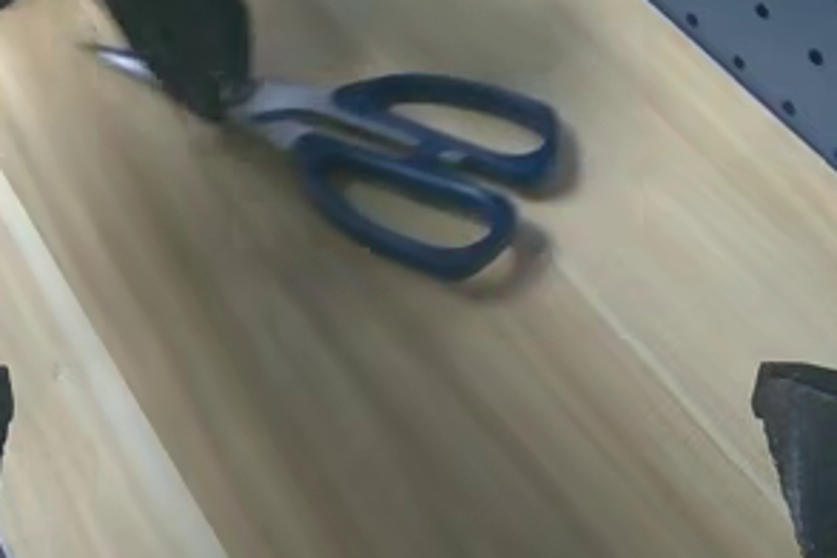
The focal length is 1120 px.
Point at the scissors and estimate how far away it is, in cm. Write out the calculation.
Pixel: (314, 123)
Edges: (248, 94), (505, 196)
Apparent size = √((505 − 248)² + (196 − 94)²) = 277 px
Real size ≈ 9.6 cm
Depth = focal length × real size / apparent size = 1120 × 9.6 / 277 = 38.8 cm
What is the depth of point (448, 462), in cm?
33.7
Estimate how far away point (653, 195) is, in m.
0.38
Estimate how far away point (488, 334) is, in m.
0.36
